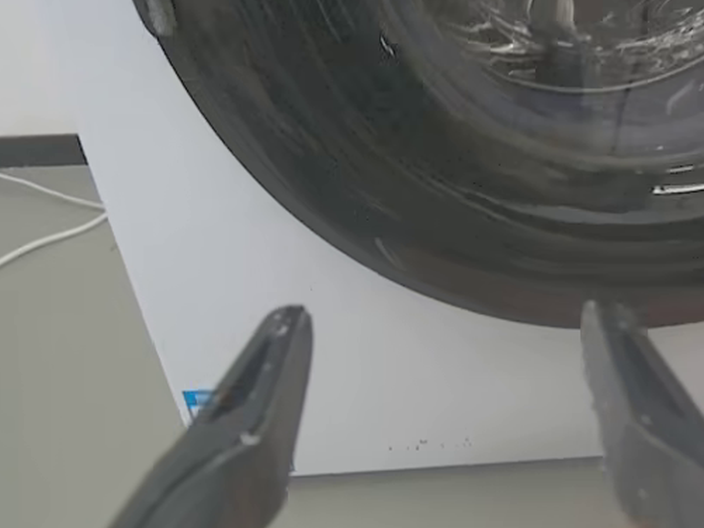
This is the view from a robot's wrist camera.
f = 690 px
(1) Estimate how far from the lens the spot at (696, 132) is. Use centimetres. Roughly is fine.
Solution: 39 centimetres.
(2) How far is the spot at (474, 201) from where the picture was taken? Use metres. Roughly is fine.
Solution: 0.39 metres.
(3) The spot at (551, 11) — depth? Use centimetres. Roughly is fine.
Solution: 39 centimetres.
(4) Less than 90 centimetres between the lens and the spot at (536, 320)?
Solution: Yes.
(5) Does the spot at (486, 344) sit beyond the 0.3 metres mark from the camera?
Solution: Yes.
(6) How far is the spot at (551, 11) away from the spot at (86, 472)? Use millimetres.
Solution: 581 millimetres.
